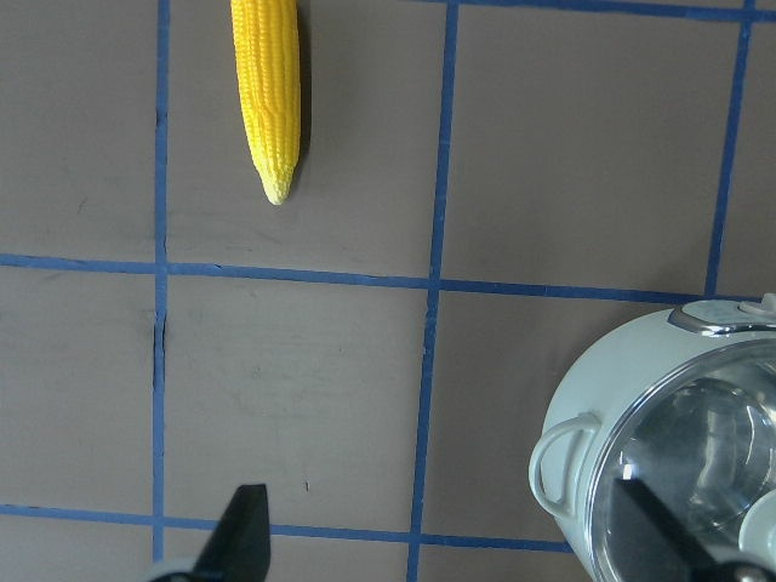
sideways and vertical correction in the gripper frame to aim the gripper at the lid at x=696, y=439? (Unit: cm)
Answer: In the gripper's own frame, pointing the fingers straight at the lid at x=696, y=439 calls for a shift of 24.0 cm to the right and 9.6 cm down.
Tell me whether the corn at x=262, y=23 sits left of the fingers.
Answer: Yep
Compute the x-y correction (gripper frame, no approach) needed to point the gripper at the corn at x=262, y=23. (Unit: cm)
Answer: You'd move 11.1 cm to the left and 23.3 cm up.
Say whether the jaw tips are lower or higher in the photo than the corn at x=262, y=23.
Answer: The jaw tips are lower in the photo.
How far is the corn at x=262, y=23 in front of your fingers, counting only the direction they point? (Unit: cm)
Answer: Still 29.1 cm.
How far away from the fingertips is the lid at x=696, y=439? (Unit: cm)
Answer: Distance is 39.2 cm.
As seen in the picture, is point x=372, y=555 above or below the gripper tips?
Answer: Point x=372, y=555 appears below the gripper tips in the picture.
